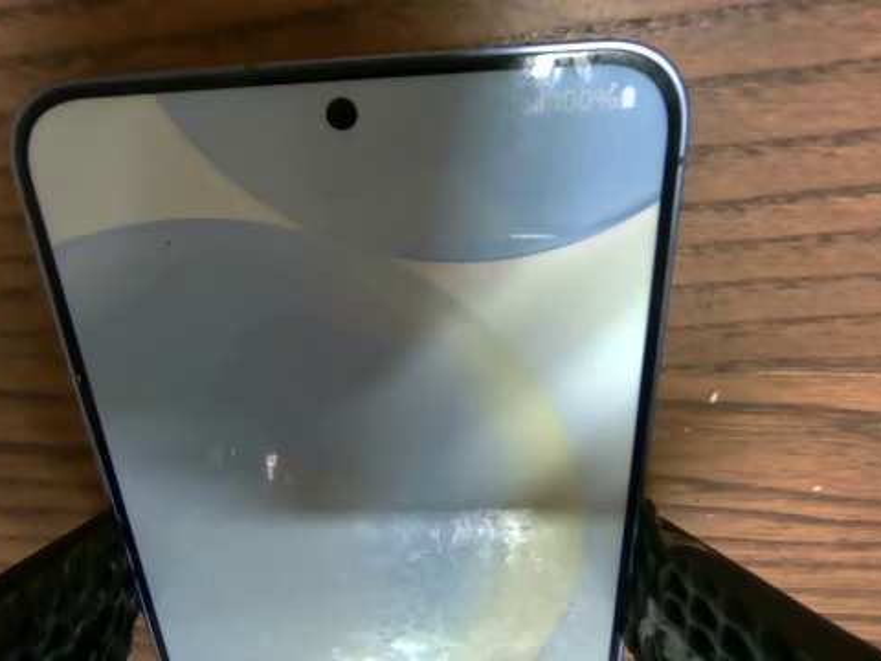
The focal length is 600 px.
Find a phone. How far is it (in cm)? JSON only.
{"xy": [356, 237], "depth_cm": 7.0}
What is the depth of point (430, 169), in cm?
6.8
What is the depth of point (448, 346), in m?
0.075
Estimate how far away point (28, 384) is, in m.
0.086
